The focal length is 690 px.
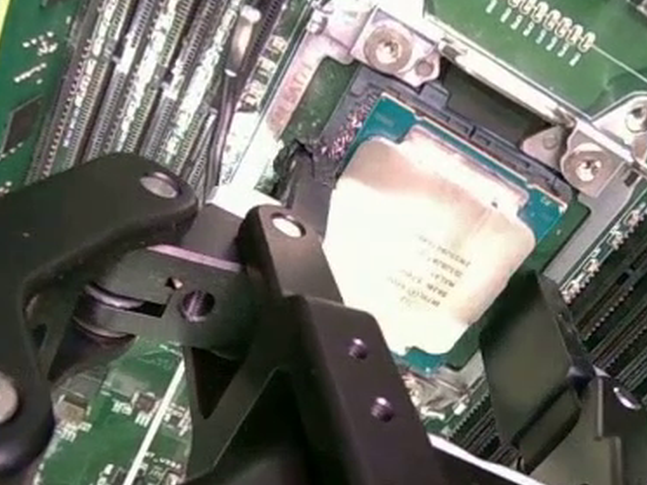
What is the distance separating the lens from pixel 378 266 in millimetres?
147

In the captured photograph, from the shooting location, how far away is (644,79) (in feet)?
0.44

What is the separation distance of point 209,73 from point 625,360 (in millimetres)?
117

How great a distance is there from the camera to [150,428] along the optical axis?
19.2 cm

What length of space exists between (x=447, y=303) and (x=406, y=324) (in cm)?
1.1

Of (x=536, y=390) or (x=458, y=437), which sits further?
(x=458, y=437)

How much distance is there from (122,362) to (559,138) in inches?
4.76

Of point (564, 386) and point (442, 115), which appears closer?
point (564, 386)

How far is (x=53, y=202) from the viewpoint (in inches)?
3.77

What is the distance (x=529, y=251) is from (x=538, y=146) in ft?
0.07

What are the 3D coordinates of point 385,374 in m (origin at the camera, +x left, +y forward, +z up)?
(-0.008, 0.084, -0.016)

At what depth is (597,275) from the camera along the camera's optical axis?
155 mm

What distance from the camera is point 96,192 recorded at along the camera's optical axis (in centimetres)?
10.2

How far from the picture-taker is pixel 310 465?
0.07m

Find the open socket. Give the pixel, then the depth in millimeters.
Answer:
(392, 51), 133 millimeters

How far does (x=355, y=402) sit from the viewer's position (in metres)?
0.08

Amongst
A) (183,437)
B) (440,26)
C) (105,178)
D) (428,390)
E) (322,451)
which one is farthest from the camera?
(183,437)

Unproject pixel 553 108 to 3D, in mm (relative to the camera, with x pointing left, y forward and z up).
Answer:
(-46, 136, 26)
